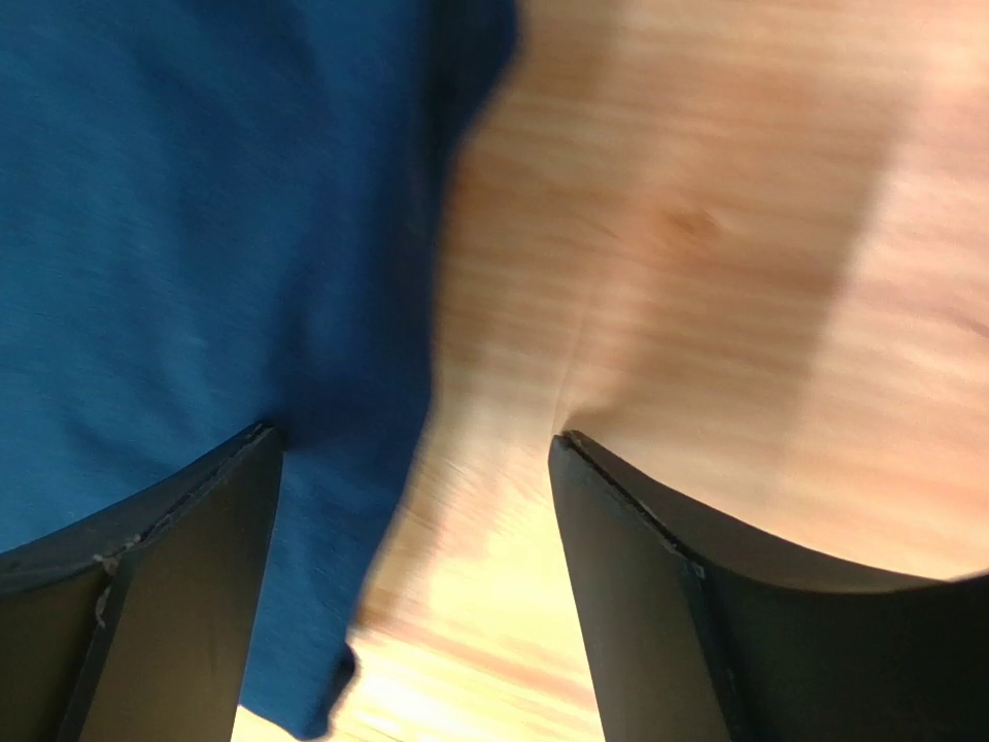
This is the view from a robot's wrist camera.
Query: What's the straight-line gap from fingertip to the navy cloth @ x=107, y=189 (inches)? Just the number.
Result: 3.6
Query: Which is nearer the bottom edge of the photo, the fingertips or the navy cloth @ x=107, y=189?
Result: the fingertips
